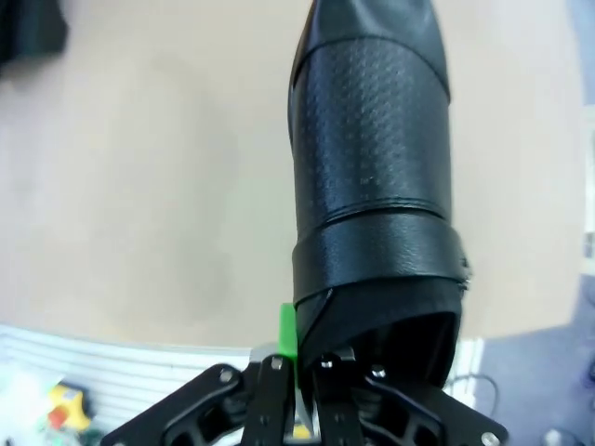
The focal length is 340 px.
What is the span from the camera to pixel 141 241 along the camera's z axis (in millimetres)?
346

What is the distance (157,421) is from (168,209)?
0.290 metres

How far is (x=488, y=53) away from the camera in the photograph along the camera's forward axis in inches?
11.83

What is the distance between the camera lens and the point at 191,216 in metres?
0.340

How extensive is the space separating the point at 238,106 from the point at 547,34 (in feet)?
1.302

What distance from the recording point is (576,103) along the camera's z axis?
302 millimetres

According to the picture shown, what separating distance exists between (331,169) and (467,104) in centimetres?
28.2

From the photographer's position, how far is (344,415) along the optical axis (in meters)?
0.082

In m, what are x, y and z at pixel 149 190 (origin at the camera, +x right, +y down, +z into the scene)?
(-0.160, -0.042, 0.337)

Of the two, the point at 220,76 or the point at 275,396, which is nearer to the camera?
the point at 275,396

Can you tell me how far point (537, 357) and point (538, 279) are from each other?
0.893 metres

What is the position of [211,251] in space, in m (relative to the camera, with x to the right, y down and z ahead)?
(-0.090, 0.023, 0.345)

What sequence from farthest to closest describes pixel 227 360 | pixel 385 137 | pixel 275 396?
pixel 227 360, pixel 385 137, pixel 275 396

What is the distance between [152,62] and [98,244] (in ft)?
0.712

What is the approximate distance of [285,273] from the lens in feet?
1.135

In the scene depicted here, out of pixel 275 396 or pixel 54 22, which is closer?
pixel 275 396

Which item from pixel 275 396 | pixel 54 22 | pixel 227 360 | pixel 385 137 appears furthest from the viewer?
pixel 227 360

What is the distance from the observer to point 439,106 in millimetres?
125

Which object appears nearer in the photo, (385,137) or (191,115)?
(385,137)

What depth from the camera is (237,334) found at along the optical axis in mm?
359

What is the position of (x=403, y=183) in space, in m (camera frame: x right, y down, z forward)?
(0.035, -0.015, 0.108)

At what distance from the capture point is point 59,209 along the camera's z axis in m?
0.344

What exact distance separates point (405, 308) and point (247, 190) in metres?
0.260
